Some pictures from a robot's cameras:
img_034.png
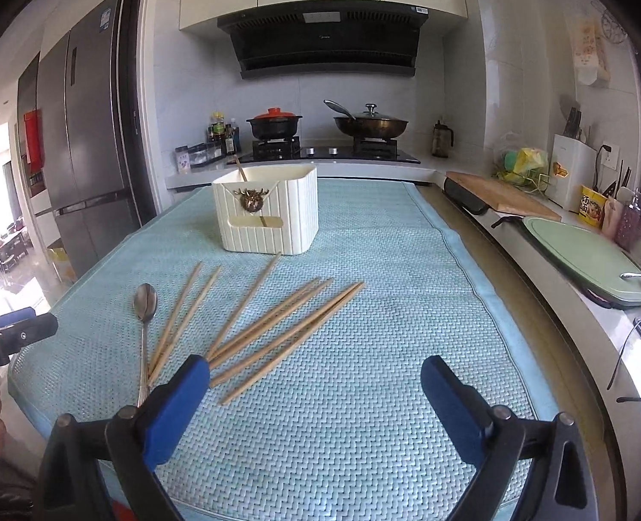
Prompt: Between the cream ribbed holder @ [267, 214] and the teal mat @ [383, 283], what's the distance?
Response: Straight line: 8.0 inches.

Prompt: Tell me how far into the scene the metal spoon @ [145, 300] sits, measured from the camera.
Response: The metal spoon @ [145, 300] sits about 11.8 inches away.

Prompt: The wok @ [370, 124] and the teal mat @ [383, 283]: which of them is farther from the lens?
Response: Looks like the wok.

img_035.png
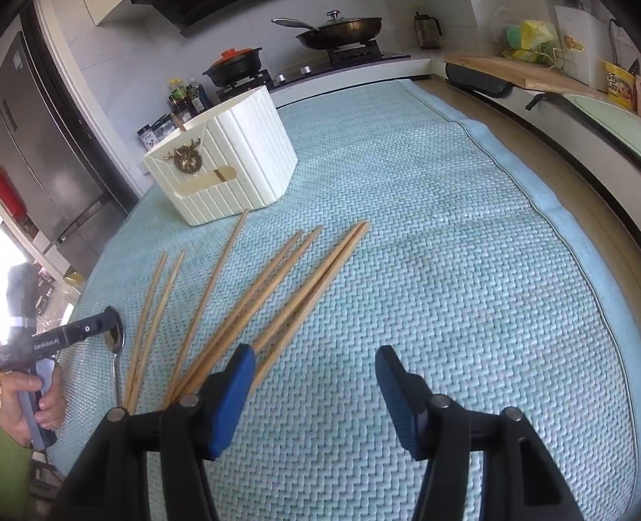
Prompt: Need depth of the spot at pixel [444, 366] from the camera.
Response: Roughly 5.2 inches from the viewpoint.

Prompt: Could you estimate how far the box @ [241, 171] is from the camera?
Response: Roughly 10.5 inches.

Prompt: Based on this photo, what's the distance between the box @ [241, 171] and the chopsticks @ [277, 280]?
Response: Somewhere around 5.3 inches.

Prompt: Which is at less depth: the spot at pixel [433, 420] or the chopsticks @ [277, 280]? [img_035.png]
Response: The spot at pixel [433, 420] sits closer.

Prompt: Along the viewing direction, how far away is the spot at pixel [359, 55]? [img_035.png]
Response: It's roughly 27.8 inches from the lens.

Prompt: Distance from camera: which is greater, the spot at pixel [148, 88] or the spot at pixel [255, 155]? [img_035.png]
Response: The spot at pixel [148, 88] is further away.

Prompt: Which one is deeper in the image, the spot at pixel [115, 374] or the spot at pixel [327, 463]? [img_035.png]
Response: The spot at pixel [115, 374] is the farther one.

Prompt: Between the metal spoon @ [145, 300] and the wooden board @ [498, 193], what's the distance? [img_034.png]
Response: Straight line: 29.3 inches.

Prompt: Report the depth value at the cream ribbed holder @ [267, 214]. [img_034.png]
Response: The cream ribbed holder @ [267, 214] sits about 15.7 inches away.

